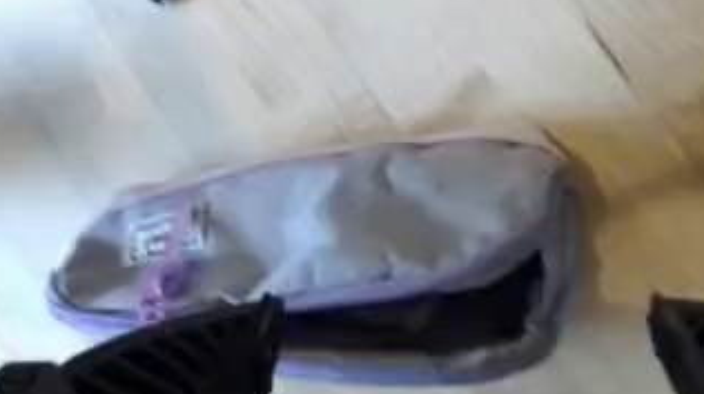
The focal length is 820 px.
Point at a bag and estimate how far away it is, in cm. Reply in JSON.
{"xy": [408, 239], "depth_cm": 27.8}
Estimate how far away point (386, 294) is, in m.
0.271
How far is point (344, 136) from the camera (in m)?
0.366
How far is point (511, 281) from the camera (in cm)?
29.1
